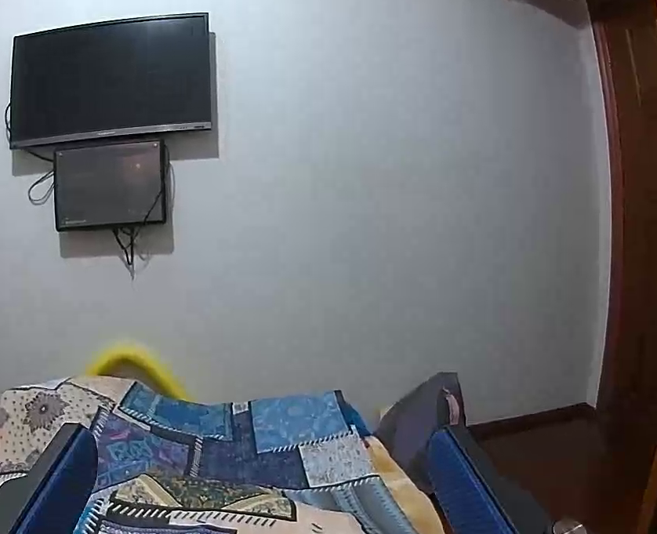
Input: Determine whether the point at column 85, row 95 or the point at column 553, row 475 is closer to the camera. Return JSON.
Output: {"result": "point at column 85, row 95"}
Input: Camera distance of the point at column 358, row 197 in metres? Roughly is fine. Return JSON.
Output: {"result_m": 1.7}
Input: Could you estimate how far the point at column 28, row 298 is from the camera in metres? Roughly is fine. Return JSON.
Output: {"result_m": 1.5}
Input: How far does the camera sit from the point at column 325, row 342 in metres? Roughly is fine. Return JSON.
Output: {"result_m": 1.7}
Input: What is the depth value of the point at column 314, row 206 in metres? Roughly is fine. Return JSON.
Output: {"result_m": 1.7}
Input: Let me know the depth of the point at column 359, row 370. Answer in metres. Roughly is fine. Return JSON.
Output: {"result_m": 1.8}
Input: Not the pixel distance, the real one: how far is the point at column 314, row 206 from the point at column 28, row 298 in metres? Roughly is fine. Return JSON.
Output: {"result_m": 1.1}
